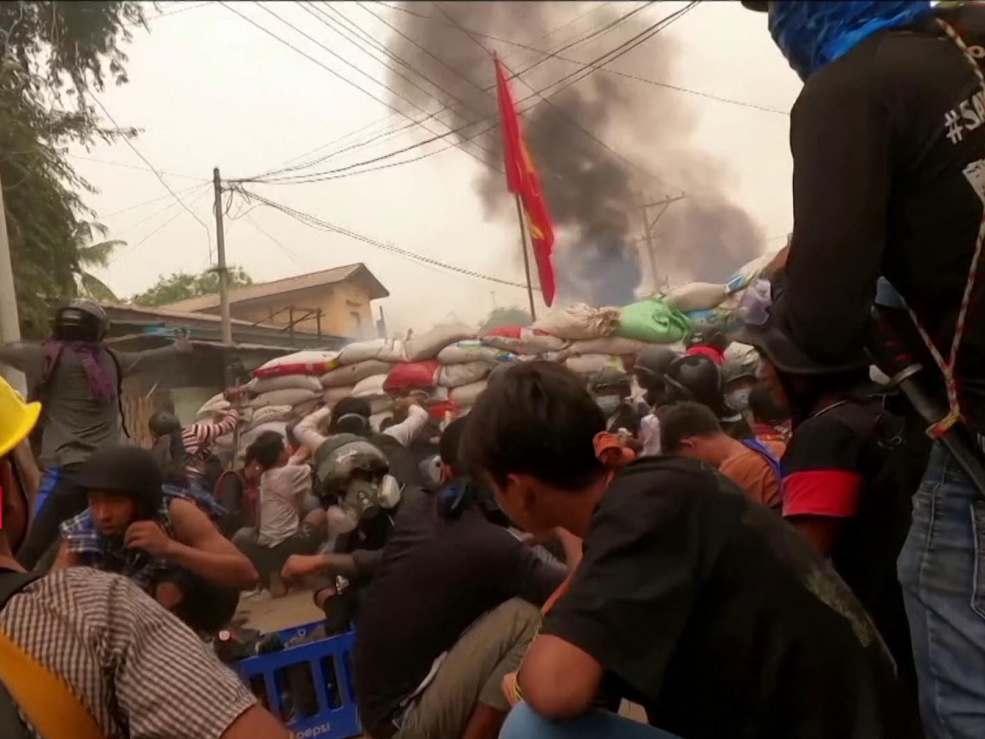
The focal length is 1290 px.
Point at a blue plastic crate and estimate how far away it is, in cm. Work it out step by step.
Position in the image: (307, 684)
Edge pixels: (269, 654), (360, 729)
Span in the image = sqrt((360 - 269)**2 + (729 - 654)**2) = 118 px
True span ~ 36.7 cm
Distance = focal length * true span / span in the image = 1290 * 36.7 / 118 = 401.2 cm
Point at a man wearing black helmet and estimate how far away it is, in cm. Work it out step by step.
Position in the image: (845, 476)
Edge pixels: (771, 326), (913, 692)
Span in the image = sqrt((913 - 771)**2 + (692 - 326)**2) = 393 px
True span ~ 80.9 cm
Distance = focal length * true span / span in the image = 1290 * 80.9 / 393 = 265.5 cm
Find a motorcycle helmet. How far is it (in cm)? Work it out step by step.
Position in the image: (124, 473)
Edge pixels: (84, 462), (164, 486)
Span in the image = sqrt((164 - 84)**2 + (486 - 462)**2) = 84 px
True span ~ 23.0 cm
Distance = focal length * true span / span in the image = 1290 * 23.0 / 84 = 353.2 cm
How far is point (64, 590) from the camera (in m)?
2.091
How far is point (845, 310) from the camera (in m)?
2.212
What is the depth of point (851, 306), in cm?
221.0
